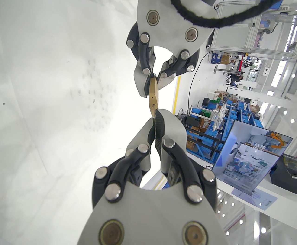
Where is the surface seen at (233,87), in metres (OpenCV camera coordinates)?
(4.148, -1.448, 5.391)

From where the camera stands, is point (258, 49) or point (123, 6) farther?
point (258, 49)

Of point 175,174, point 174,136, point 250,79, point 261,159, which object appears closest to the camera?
point 175,174

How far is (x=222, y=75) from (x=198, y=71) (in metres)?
3.448

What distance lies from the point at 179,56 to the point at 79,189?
0.367m

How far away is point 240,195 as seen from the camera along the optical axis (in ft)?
8.542

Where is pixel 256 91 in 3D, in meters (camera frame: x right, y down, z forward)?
(4.724, -1.148, 4.700)

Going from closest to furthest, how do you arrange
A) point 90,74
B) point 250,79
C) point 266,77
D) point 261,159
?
point 90,74
point 261,159
point 266,77
point 250,79

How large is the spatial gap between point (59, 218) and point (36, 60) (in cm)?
36.6

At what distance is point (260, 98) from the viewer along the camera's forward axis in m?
4.387

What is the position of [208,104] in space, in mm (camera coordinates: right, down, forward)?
(2208, -480, 4182)

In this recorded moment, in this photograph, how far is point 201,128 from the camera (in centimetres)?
292.2

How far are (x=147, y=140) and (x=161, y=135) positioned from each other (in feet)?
0.054

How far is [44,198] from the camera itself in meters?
0.204

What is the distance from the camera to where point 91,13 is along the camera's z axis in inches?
6.60

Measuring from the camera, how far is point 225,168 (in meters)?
2.048

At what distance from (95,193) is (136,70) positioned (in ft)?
0.415

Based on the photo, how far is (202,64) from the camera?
9.252ft

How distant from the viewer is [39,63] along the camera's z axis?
140mm

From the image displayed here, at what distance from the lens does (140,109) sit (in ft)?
1.151

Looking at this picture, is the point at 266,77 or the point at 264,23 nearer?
the point at 264,23

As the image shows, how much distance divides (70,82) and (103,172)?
17.9cm

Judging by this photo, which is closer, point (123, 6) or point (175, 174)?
point (175, 174)
